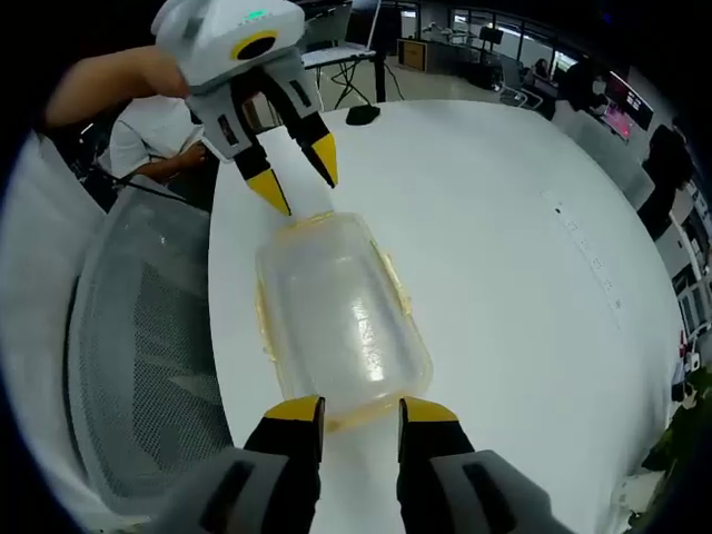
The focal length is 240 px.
Looking through the camera, the spot at (521,296) is about 9.5 inches away.
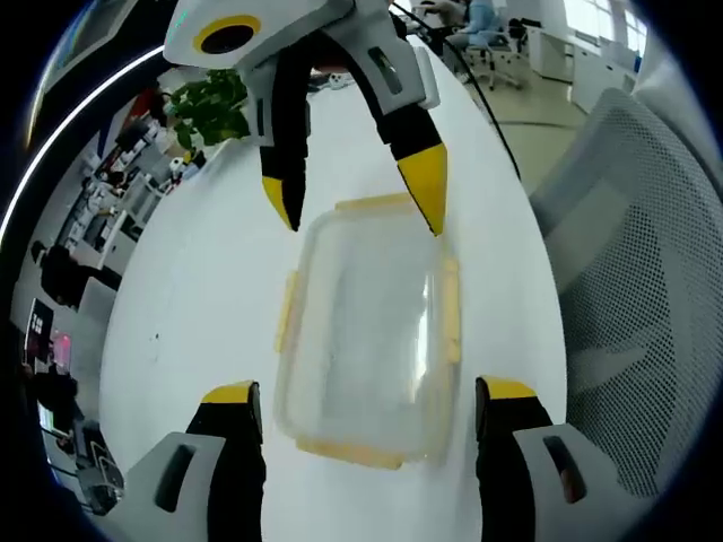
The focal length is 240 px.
Looking through the camera, the container at pixel (367,328) is about 8.4 inches away.
